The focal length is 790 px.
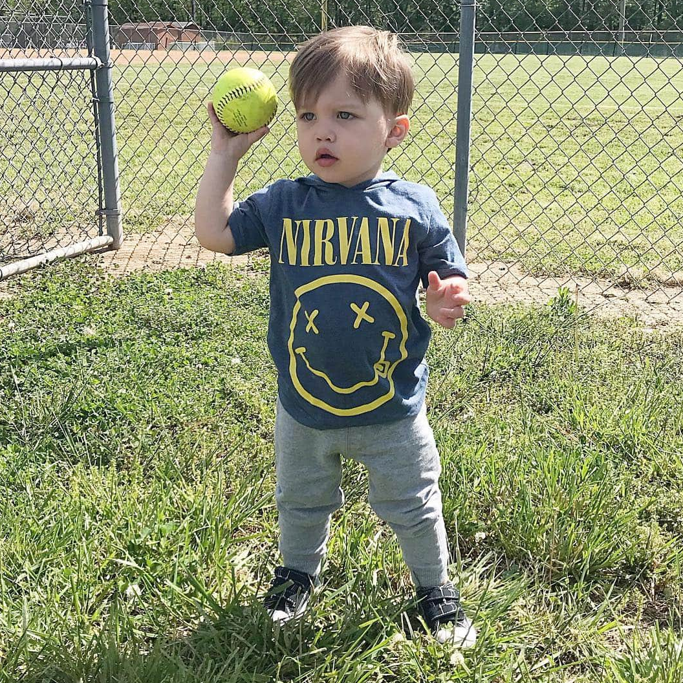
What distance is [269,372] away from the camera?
11.9 feet

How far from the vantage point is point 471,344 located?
398cm

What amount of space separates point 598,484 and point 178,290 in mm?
2910

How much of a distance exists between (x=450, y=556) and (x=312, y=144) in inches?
53.4

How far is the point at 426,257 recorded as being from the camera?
1938 millimetres

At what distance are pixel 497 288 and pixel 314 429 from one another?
3.28 metres

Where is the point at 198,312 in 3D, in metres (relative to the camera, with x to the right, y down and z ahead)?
(-0.78, -0.16, 4.30)

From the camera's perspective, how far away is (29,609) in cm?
211

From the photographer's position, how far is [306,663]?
2052 mm

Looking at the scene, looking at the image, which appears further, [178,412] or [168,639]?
[178,412]

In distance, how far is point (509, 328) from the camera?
13.7ft

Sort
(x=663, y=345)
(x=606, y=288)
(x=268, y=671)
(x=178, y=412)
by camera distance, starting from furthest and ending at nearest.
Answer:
(x=606, y=288) → (x=663, y=345) → (x=178, y=412) → (x=268, y=671)

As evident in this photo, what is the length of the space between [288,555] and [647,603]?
107 centimetres

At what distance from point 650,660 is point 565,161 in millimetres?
8551

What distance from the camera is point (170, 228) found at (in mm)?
6251

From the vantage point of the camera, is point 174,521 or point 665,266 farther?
point 665,266

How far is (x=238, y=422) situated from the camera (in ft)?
10.5

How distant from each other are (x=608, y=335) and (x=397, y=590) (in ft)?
7.67

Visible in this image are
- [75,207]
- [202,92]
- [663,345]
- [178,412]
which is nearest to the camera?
[178,412]

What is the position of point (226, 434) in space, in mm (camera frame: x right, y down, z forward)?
(-450, 366, 3095)

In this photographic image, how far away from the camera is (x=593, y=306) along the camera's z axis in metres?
4.66

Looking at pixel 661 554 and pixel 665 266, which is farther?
pixel 665 266

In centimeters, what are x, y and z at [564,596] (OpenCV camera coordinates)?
(67, 76, 235)
